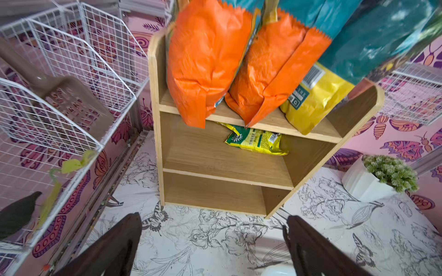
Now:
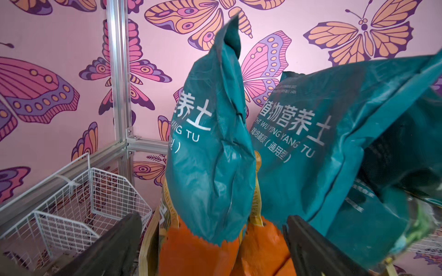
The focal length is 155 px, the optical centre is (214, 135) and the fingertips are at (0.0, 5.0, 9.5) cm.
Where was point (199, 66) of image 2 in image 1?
out of view
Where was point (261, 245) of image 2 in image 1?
[271, 43]
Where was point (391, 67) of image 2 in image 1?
out of view
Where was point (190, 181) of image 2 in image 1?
out of view
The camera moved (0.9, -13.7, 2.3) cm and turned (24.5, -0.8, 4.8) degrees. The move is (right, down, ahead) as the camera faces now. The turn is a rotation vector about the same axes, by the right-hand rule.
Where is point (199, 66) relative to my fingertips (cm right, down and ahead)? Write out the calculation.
Match in image 1: out of view, so can't triangulate
Estimated depth ≈ 14.9 cm
Right of the camera ≈ -1.4 cm
Down from the camera ≈ -6.2 cm
From the fingertips = (right, down, depth) - fingertips = (-1.4, -6.2, 14.9) - (0.0, 5.0, 9.5) = (-1.4, -11.2, 5.4) cm
Would closing now pinch that exact spot? no
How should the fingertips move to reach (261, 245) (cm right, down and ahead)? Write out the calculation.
Match in image 1: (271, 43)
Lens distortion: small, but non-square pixels can throw off triangulation
Estimated depth ≈ 17.2 cm
Right of the camera ≈ 5.2 cm
Down from the camera ≈ 11.5 cm
From the fingertips = (right, down, depth) - fingertips = (5.2, 11.5, 17.2) - (0.0, 5.0, 9.5) = (5.2, 6.5, 7.7) cm
Would closing now pinch that exact spot? no
